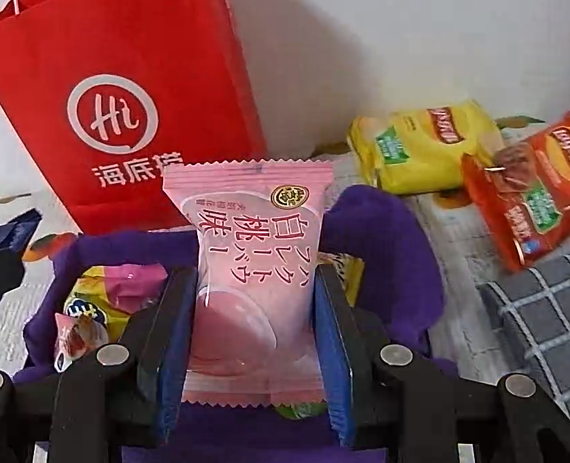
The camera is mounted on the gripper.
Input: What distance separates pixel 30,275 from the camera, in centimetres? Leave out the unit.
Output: 42.5
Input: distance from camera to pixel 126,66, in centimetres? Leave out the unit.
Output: 29.8
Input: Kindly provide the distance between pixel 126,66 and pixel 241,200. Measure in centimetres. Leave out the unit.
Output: 23.9
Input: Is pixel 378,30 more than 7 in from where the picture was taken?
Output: yep
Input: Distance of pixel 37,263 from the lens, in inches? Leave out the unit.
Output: 17.2
